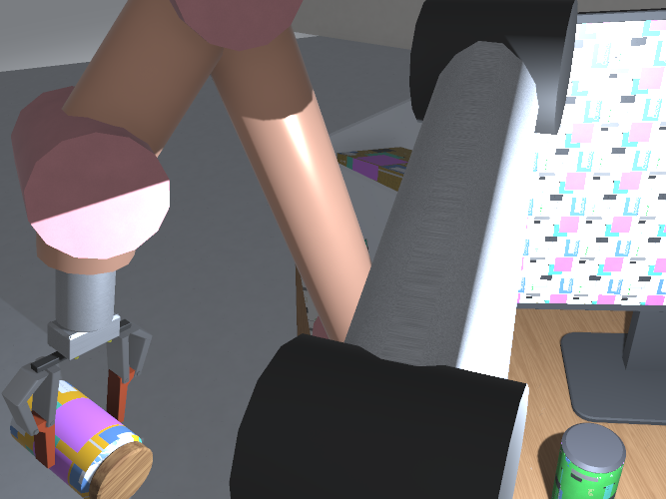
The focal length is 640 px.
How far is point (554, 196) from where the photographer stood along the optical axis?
2.451 ft

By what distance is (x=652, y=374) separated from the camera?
2.921ft

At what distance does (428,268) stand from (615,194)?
50.7 cm

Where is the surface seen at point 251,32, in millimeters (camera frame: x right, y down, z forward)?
(-57, -151, 450)

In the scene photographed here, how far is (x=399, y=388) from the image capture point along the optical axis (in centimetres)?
26.2

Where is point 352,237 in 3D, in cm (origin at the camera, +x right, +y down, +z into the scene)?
(1.9, -1.2, 61.1)

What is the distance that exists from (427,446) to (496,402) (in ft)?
0.110

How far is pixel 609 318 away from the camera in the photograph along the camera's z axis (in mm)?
1005

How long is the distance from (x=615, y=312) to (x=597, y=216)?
32.8 cm

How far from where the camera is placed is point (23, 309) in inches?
105.25

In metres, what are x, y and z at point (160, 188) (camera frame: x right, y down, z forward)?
(-0.124, -0.044, 0.462)

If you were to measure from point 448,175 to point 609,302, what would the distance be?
22.05 inches

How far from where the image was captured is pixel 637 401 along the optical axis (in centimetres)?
85.5

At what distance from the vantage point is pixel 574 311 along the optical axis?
1026 mm

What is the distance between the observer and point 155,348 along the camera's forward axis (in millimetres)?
2396

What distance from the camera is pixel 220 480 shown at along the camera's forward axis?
6.209 feet

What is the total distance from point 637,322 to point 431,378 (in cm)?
69.1
